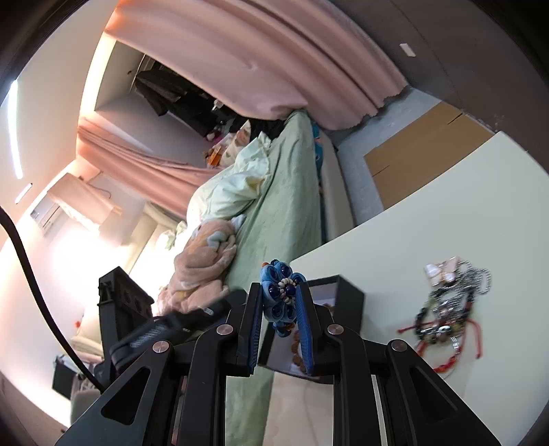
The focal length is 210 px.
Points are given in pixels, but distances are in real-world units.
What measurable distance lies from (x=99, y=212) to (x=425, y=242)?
259.3 centimetres

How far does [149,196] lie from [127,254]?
69.5cm

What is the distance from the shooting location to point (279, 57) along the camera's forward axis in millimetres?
1013

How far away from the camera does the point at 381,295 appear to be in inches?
8.52

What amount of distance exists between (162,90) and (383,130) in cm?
198.9

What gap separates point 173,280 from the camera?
64.2cm

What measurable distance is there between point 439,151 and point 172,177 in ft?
7.075

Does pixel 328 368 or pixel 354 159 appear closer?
pixel 328 368

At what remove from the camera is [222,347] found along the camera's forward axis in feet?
0.222

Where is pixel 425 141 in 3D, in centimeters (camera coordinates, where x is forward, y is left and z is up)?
(78.2, -73.5, 47.2)

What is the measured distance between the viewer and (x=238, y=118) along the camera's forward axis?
69.03 inches

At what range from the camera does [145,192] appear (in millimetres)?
2003

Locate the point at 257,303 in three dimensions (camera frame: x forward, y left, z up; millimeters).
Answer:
(99, 10, -32)

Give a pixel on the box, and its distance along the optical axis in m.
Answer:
(349, 302), 0.209 m

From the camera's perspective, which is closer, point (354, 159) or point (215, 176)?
point (354, 159)

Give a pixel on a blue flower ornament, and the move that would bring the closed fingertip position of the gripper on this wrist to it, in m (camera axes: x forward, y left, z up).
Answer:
(281,292), offset (-0.011, -0.002, 0.005)

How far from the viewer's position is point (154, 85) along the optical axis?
56.47 inches

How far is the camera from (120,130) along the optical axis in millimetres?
1538

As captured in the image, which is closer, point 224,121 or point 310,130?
point 310,130
